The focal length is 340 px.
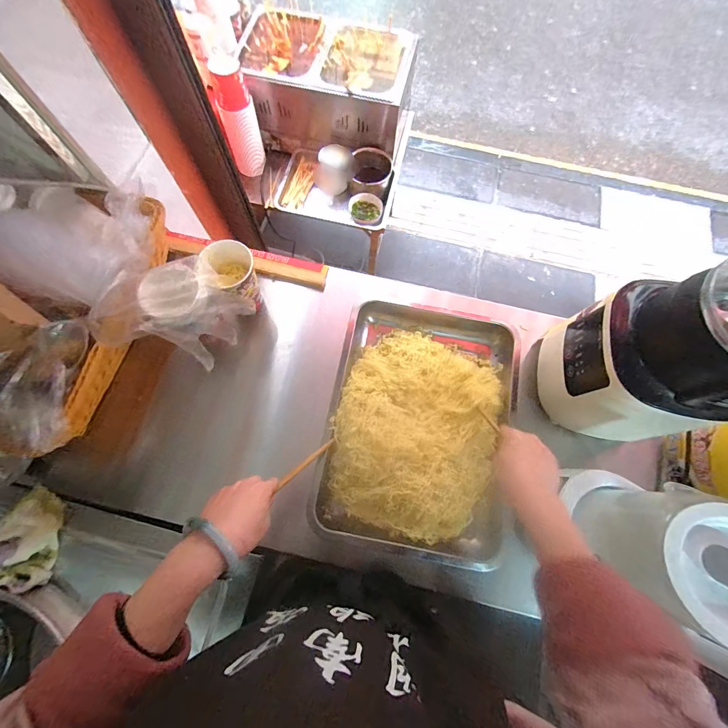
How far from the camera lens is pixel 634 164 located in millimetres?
1941

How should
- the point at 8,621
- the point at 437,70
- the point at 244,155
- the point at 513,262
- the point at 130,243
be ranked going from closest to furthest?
1. the point at 130,243
2. the point at 8,621
3. the point at 244,155
4. the point at 513,262
5. the point at 437,70

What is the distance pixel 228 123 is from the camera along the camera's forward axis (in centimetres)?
103.8

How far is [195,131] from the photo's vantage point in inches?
28.48

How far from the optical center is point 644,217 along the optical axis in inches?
66.96

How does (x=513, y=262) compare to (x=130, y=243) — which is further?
(x=513, y=262)

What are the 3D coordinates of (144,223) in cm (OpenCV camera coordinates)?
(-35.5, -22.7, 55.2)

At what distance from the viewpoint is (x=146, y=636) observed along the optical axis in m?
0.274

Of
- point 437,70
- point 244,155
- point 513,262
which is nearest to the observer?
point 244,155

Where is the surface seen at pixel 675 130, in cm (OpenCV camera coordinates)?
(177.7, -133.3, 195.0)

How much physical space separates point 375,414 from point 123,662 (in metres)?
0.356

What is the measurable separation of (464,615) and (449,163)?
1873mm

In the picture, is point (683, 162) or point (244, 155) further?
point (683, 162)

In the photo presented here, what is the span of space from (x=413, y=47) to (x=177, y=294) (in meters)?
1.108

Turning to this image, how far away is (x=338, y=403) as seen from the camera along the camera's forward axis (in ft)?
1.744

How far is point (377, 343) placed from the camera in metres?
0.610

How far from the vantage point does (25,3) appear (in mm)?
438

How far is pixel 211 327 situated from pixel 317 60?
970mm

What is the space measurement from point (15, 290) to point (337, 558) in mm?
694

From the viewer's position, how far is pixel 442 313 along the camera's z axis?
598mm

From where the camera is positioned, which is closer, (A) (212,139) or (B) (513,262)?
(A) (212,139)

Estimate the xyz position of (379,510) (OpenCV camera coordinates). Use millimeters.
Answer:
(23, 212, 495)

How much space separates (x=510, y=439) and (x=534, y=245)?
161.4 cm
